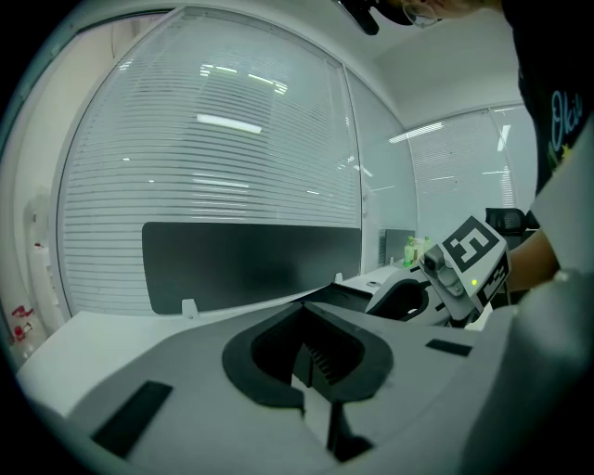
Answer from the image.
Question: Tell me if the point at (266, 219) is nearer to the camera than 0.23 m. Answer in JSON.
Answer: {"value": false}

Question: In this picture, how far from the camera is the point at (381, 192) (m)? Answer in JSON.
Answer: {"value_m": 0.852}

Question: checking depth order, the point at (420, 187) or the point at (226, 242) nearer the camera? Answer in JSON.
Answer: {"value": "point at (226, 242)"}

